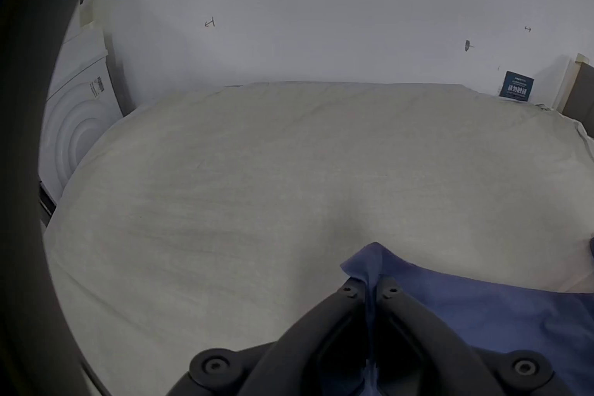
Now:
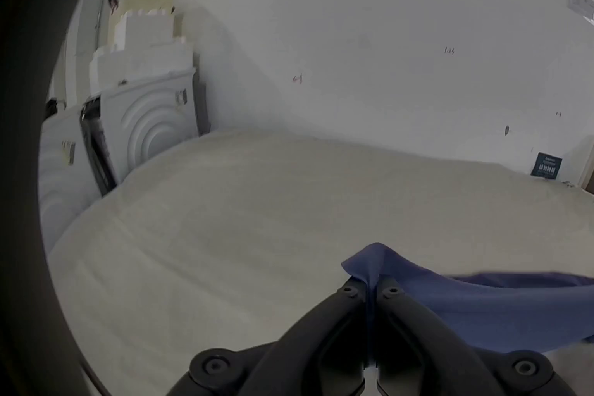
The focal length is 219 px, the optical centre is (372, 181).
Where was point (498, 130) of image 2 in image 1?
[457, 45]
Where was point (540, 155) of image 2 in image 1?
[509, 75]
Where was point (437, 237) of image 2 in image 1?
[384, 184]
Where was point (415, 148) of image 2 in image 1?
[357, 74]
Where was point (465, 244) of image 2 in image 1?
[427, 189]
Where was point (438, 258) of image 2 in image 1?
[386, 217]
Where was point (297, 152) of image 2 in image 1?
[211, 105]
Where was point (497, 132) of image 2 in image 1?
[456, 48]
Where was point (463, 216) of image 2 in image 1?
[421, 149]
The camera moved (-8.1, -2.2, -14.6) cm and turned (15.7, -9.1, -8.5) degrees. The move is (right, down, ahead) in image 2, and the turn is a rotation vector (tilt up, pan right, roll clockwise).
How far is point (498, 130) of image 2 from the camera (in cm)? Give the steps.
Same point in image 1: (457, 45)
Lens distortion: too large to triangulate
Depth by eye ≈ 87.2 cm
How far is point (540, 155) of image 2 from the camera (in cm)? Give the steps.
Same point in image 1: (509, 75)
Lens distortion: too large to triangulate
Depth by eye ≈ 88.3 cm
